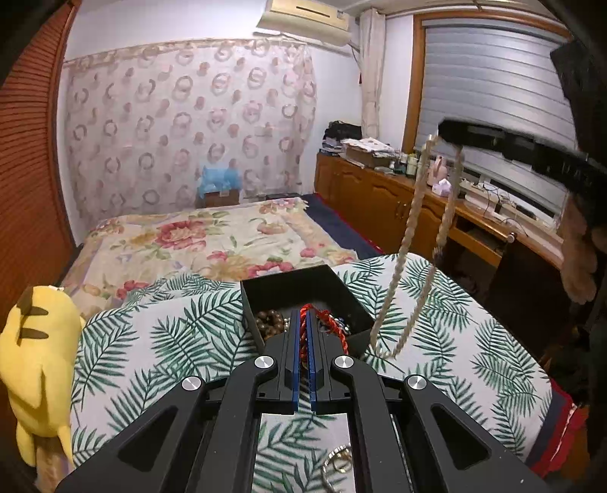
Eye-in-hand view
Prompt: Roughly how far is the point at (x=199, y=371) from the black box at pixel (x=300, y=283) in the actual scene in centimeters? Roughly is fine. Leave out the unit.
Response: 18

Prompt: How much distance separates the camera from the palm-print bed cover at pixel (x=171, y=341) in centimeters? Roughly is fine. Leave out the unit.
Response: 25

Prompt: Is it the case that the point at (x=324, y=81) lies farther from the camera than the black box at pixel (x=300, y=283)?
Response: yes

Prompt: Is the point at (x=350, y=385) nearer than 20 cm to the camera or not?
Response: yes

Prompt: Could you estimate how far the point at (x=226, y=173) is from the camera in centimeters? Roughly is fine. Leave out the unit.
Response: 187

Prompt: Which of the point at (x=344, y=83) and the point at (x=471, y=403) is the camera farther from?
Response: point at (x=344, y=83)

